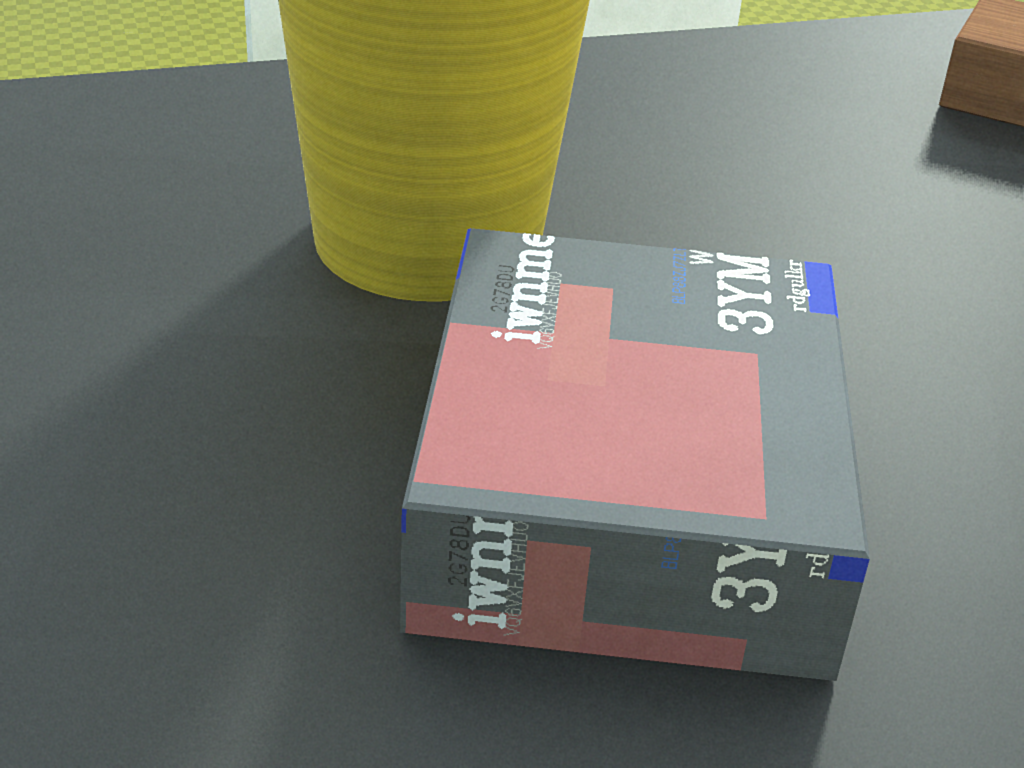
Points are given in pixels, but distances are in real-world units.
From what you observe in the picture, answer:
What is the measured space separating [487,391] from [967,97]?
21.9 centimetres

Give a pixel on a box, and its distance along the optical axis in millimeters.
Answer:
[638, 459], 245 millimeters

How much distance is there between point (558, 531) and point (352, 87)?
0.110 metres

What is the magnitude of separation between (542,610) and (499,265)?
7.5cm

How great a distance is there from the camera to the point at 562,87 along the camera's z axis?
0.312m

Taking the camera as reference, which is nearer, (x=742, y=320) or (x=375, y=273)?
(x=742, y=320)

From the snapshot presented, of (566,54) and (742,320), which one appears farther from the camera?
(566,54)

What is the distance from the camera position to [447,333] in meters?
0.270

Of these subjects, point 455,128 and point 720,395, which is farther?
point 455,128

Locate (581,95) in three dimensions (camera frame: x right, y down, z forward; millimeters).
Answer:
(19, -79, 413)

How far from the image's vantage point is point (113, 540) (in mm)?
265

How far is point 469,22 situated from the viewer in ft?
0.932

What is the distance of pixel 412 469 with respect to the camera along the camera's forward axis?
0.790 feet

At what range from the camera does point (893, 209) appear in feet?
1.224

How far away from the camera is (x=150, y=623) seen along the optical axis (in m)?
0.250

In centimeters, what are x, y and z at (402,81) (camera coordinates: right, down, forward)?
(-2.1, -5.9, 29.2)

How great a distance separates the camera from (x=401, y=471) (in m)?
0.284

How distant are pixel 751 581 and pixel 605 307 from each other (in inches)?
2.60
